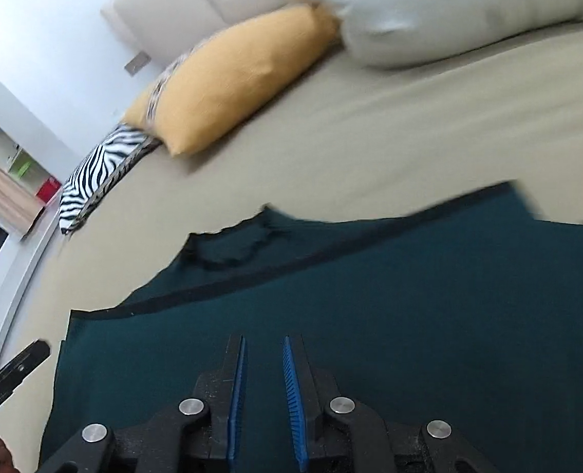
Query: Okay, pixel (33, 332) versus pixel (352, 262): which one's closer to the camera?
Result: pixel (352, 262)
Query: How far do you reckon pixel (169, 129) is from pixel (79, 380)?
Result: approximately 326 mm
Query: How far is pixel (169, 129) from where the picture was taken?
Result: approximately 388 mm
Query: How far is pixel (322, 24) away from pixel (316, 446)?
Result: approximately 527 mm
